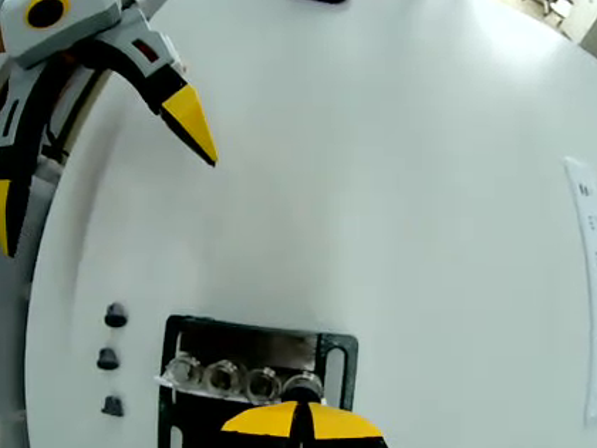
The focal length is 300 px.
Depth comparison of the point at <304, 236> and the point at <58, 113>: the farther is the point at <58, 113>.
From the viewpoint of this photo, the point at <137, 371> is 184 millimeters away.
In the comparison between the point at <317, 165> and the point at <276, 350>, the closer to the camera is the point at <276, 350>.
